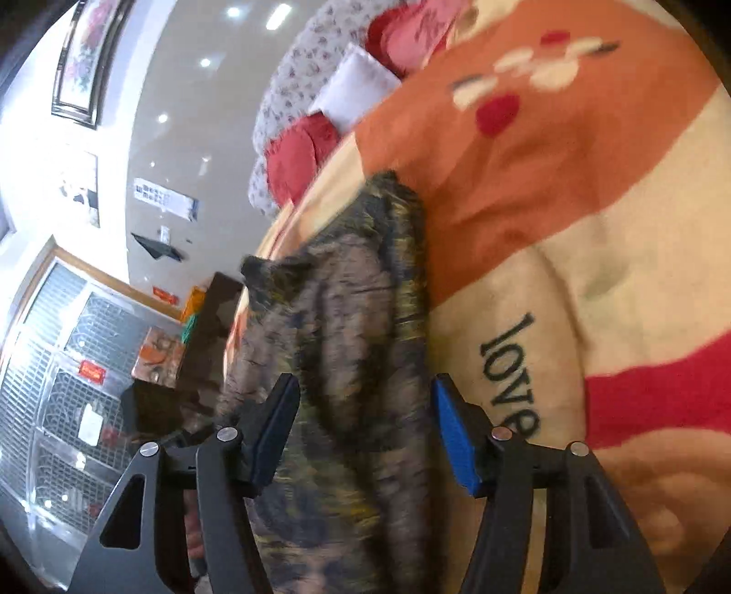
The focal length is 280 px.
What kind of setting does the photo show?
It shows the inside of a room with framed pictures on the wall.
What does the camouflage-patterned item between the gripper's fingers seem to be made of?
It seems to be made of soft fabric.
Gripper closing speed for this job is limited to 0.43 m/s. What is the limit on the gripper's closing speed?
0.43 m/s
Can you tell me which is farther away, the blanket at (571, 283) or the spot at (191, 340)? Answer in a sentence.
Looking at the blanket at (571, 283) and the spot at (191, 340), the one further back is the spot at (191, 340).
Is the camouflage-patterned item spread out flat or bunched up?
Bunched up
